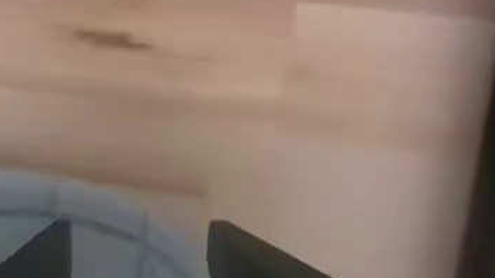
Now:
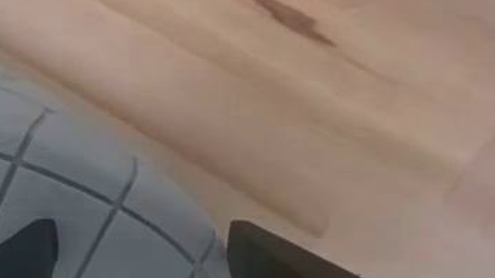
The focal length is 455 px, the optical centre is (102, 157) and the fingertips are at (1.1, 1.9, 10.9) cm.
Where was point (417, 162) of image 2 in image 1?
[245, 110]
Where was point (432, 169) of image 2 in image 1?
[257, 112]
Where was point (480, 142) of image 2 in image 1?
[278, 76]
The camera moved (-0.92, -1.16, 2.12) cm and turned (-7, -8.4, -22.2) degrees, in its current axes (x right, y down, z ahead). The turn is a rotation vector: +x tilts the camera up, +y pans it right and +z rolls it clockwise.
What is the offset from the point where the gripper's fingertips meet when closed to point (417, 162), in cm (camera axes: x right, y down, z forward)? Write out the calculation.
Match in image 1: (245, 110)
Lens distortion: small
Without the rotation = (245, 110) rotated by (7, 8.4, 22.2) degrees = (342, 125)
Shift in x = 342 - 417 = -75 px
Pixels from centre = 342 - 102 = 240 px
Depth = (focal length × move right - pixels from centre × move ahead) / shift = (455 × (-0.92) - 240 × 2.12) / (-75) = (-418.6 - 508.8) / (-75) = -927.4 / (-75) = 12.4 cm
Right of the camera = (x - centre x) × depth / focal length = (417 - 102) × 12.4 / 455 = 8.6 cm
Down from the camera = (y - centre y) × depth / focal length = (162 - 157) × 12.4 / 455 = 0.1 cm
From the fingertips = (right, down, depth) - fingertips = (8.6, 0.1, 12.4) - (1.1, 1.9, 10.9) = (7.5, -1.8, 1.5) cm
Would the fingertips close on that exact spot? no
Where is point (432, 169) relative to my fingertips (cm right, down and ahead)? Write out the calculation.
Match in image 1: (257, 112)
Lens distortion: small
Without the rotation = (257, 112) rotated by (7, 8.4, 22.2) degrees = (354, 132)
Shift in x = 354 - 432 = -78 px
Pixels from centre = 354 - 102 = 252 px
Depth = (focal length × move right - pixels from centre × move ahead) / shift = (455 × (-0.92) - 252 × 2.12) / (-78) = (-418.6 - 534.24) / (-78) = -952.84 / (-78) = 12.2 cm
Right of the camera ≈ 9.0 cm
Down from the camera ≈ 0.3 cm
From the fingertips = (right, down, depth) - fingertips = (9.0, 0.3, 12.2) - (1.1, 1.9, 10.9) = (7.9, -1.6, 1.3) cm
Would the fingertips close on that exact spot? no
